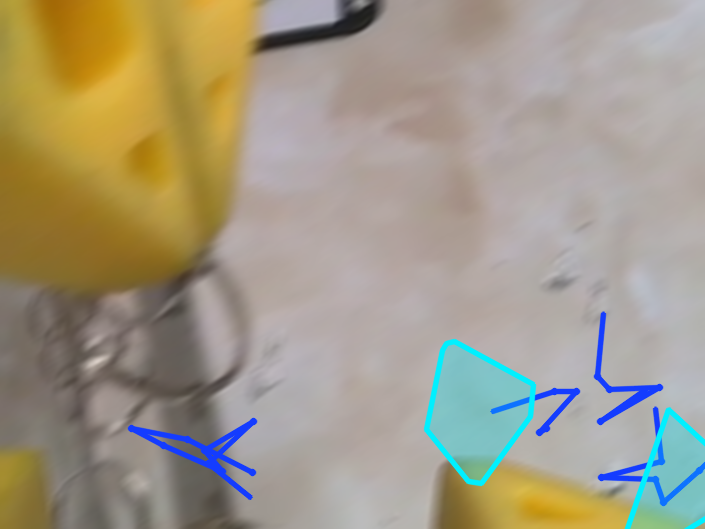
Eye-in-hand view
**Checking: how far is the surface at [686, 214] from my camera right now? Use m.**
0.230 metres

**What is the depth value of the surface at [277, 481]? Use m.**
0.221 metres

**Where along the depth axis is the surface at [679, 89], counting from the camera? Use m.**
0.246 metres

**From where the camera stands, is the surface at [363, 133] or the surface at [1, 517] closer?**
the surface at [1, 517]

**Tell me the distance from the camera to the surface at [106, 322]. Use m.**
0.247 metres

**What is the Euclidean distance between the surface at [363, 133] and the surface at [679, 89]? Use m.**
0.079 metres

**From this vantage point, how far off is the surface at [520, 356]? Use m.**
0.223 metres

